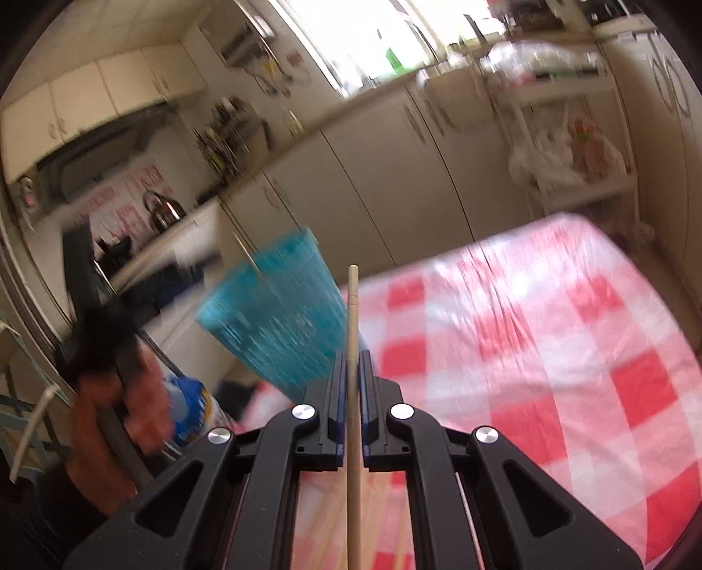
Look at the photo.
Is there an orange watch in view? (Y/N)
N.
wooden chopstick visible? (Y/N)
Y.
Point to any holder.
(281, 316)
Estimate the distance that separates the surface at (228, 80) and the surface at (497, 133). (Unit: millimeters)
1782 mm.
Distance from the surface at (319, 476) to the surface at (278, 110)? (Unit: millimeters)
1871 mm.
